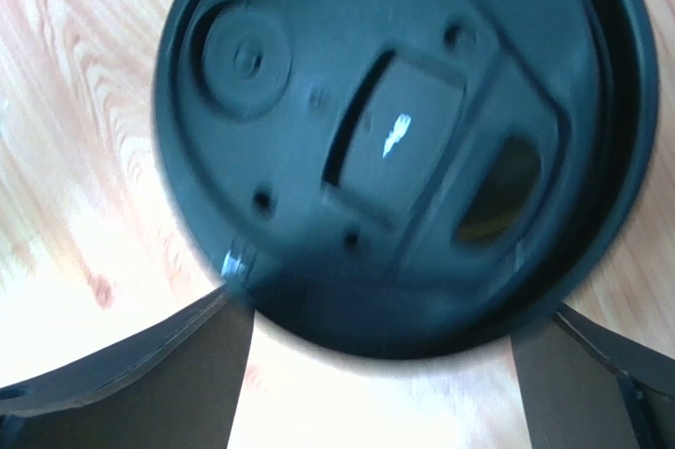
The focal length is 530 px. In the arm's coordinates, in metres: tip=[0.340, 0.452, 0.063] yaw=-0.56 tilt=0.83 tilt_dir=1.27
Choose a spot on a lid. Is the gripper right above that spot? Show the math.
Lid: pixel (404, 126)
Spot straight below the gripper: (410, 273)
Gap right in the picture: about 0.023 m
Gap up in the picture: about 0.039 m
Picture right, in the arm's axes = (cos(yaw), sin(yaw)) = (cos(-0.56), sin(-0.56)) = (0.847, -0.531)
Picture up, in the arm's axes = (-sin(yaw), cos(yaw)) = (0.531, 0.847)
Move = gap right * picture right + gap up * picture up = 0.023 * (0.847, -0.531) + 0.039 * (0.531, 0.847) = (0.040, 0.021) m
New position = tip + move = (0.340, 0.452) + (0.040, 0.021) = (0.380, 0.473) m
Distance to move = sqrt(0.040^2 + 0.021^2) = 0.045 m
Lined up (within 0.02 m)? 0.045 >= 0.02, so no
